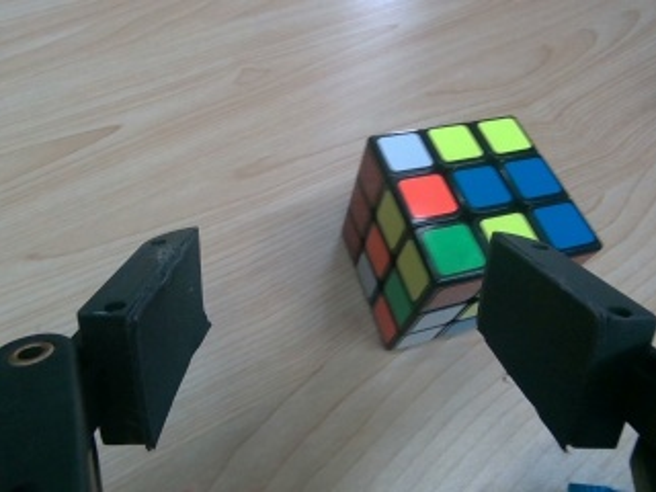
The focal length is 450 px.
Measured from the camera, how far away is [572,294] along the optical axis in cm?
7.5

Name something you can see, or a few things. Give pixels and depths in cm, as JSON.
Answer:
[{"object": "cube", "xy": [456, 220], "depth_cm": 13.4}]

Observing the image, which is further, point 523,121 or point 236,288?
point 523,121

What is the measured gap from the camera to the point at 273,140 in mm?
215

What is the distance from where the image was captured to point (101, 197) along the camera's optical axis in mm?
186

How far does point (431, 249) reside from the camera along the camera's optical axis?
0.128 meters

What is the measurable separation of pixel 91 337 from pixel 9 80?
0.216 m

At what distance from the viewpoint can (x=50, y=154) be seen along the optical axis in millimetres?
194

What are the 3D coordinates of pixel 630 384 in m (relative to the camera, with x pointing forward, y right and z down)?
(0.072, 0.047, 0.022)

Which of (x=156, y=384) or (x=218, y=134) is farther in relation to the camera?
(x=218, y=134)

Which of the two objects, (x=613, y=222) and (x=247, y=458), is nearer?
(x=247, y=458)

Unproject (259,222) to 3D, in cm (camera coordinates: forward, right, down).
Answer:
(19.0, -3.0, -1.0)

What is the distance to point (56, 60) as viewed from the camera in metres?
0.225

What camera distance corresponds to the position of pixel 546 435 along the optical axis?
161 millimetres

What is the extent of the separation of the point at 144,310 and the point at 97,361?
0.010m

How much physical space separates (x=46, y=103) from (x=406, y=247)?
0.191 meters

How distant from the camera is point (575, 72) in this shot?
272 mm

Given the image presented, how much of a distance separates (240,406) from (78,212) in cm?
10.7
